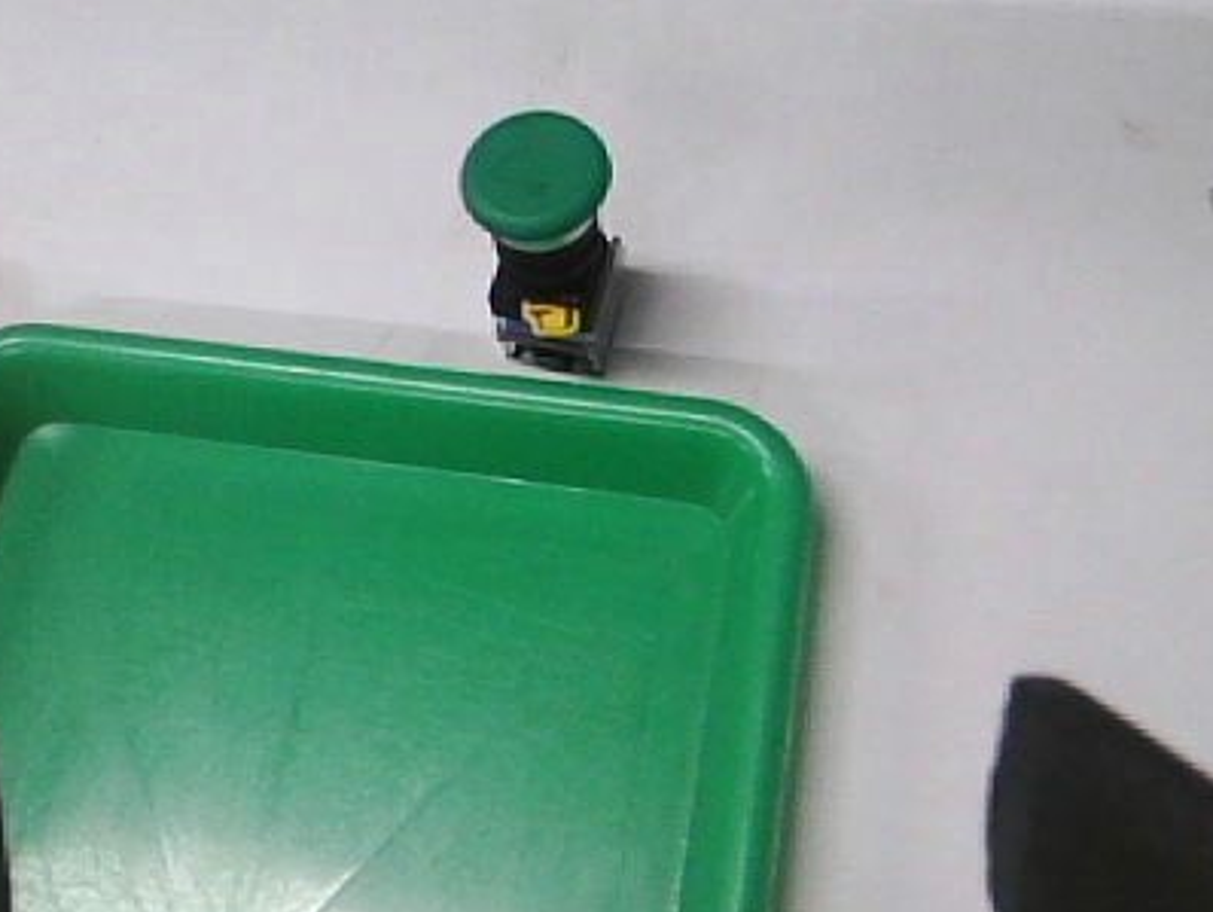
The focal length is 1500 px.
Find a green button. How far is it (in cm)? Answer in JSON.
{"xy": [534, 169], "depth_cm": 37.3}
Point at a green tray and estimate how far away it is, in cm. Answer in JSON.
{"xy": [379, 678], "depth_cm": 39.6}
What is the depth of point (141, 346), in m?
0.425
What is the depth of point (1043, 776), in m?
0.105
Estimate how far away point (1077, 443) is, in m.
0.402
